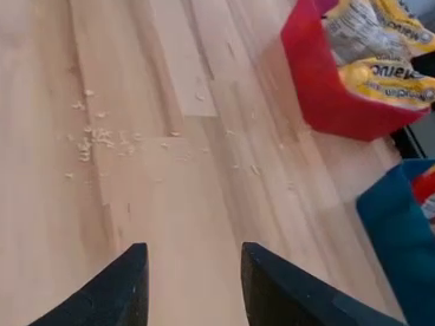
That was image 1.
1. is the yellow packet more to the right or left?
Right.
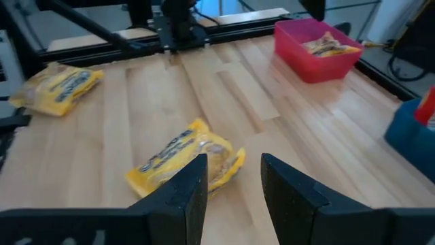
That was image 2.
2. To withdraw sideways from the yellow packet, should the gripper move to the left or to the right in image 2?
Right.
